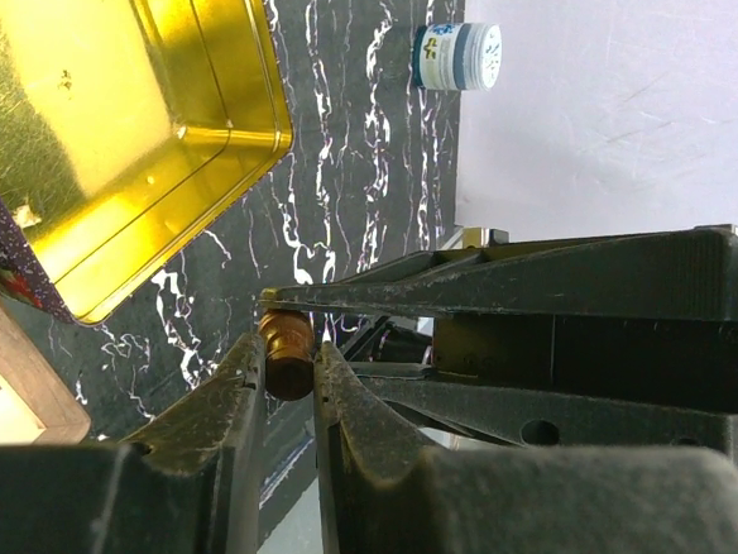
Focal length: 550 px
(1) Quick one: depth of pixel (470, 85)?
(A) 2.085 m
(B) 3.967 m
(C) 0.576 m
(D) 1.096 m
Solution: (C) 0.576 m
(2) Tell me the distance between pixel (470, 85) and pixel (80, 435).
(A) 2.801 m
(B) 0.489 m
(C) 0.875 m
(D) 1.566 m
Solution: (B) 0.489 m
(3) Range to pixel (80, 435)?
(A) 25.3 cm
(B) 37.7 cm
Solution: (A) 25.3 cm
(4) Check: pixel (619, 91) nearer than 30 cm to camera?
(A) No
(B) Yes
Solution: (A) No
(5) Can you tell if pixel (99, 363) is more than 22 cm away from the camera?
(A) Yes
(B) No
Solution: (A) Yes
